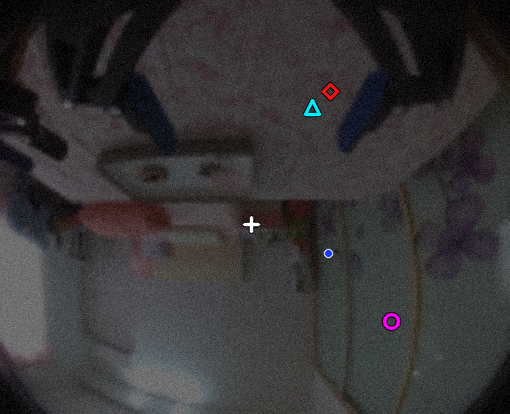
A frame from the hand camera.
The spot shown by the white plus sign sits 81.4 inches from the camera.
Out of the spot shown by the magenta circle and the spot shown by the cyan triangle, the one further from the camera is the spot shown by the magenta circle.
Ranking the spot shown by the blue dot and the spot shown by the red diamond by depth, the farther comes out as the spot shown by the blue dot.
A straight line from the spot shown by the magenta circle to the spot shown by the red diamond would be 48.4 inches long.
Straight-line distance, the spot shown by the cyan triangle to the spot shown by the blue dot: 71.4 inches.
